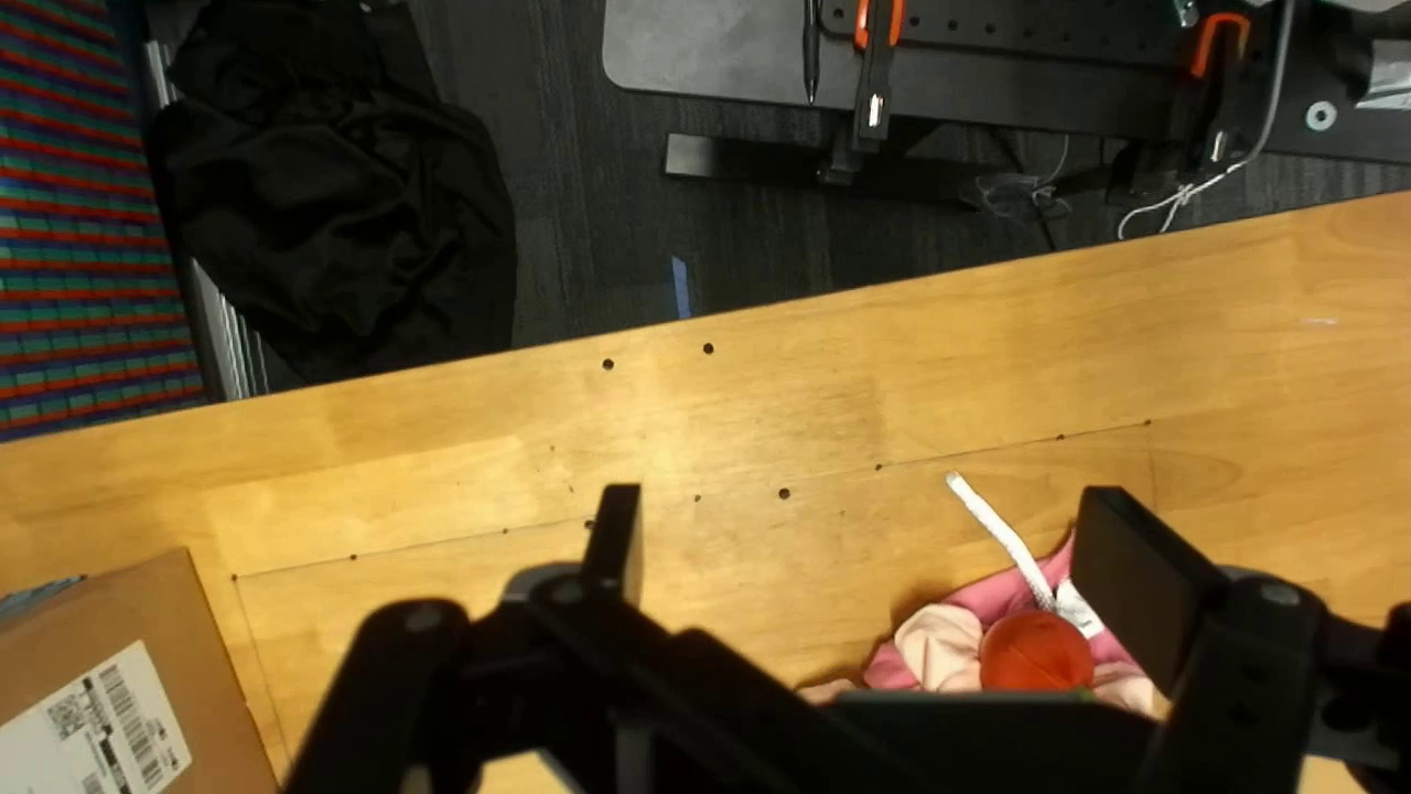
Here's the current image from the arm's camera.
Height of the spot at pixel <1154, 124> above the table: 48 mm
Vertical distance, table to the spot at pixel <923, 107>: 57 mm
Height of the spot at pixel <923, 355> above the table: 0 mm
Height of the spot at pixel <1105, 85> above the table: 52 mm
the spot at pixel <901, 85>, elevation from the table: 56 mm
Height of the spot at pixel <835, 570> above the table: 0 mm
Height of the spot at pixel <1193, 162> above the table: 57 mm
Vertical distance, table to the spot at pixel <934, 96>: 56 mm
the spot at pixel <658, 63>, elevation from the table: 43 mm
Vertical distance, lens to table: 643 mm
